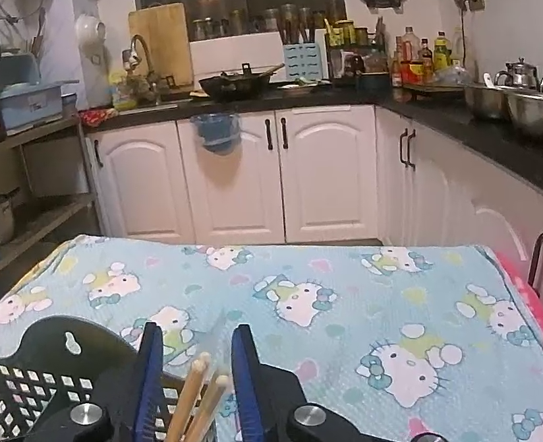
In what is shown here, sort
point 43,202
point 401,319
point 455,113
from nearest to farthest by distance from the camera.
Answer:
point 401,319 → point 455,113 → point 43,202

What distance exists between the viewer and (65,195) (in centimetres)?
168.2

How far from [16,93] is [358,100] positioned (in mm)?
1302

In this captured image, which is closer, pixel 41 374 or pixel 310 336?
pixel 41 374

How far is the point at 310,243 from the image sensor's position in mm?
1793

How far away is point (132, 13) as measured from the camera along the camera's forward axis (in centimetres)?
189.4

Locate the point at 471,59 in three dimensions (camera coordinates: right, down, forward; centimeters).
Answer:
(93.5, -72.2, 157.3)

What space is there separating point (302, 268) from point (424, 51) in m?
1.54

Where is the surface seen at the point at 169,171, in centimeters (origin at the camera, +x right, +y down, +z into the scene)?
(-43.1, -21.4, 167.4)

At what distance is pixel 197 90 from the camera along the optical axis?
6.735 feet

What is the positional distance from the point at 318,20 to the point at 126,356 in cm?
210.5

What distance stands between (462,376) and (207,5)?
87.59 inches

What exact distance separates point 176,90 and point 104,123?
565 millimetres

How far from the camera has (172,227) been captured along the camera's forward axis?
1774 millimetres

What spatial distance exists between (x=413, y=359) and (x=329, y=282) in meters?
0.18

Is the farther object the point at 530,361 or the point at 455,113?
the point at 455,113

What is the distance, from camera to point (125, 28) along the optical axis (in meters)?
1.96

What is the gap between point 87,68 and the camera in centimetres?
183.4

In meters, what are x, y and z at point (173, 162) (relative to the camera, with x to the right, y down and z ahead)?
(-0.407, -0.248, 1.659)

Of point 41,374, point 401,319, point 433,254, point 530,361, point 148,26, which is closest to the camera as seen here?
point 41,374

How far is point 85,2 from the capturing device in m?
1.76

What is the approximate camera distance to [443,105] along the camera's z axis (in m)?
0.98

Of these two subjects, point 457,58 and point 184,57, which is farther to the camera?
point 184,57
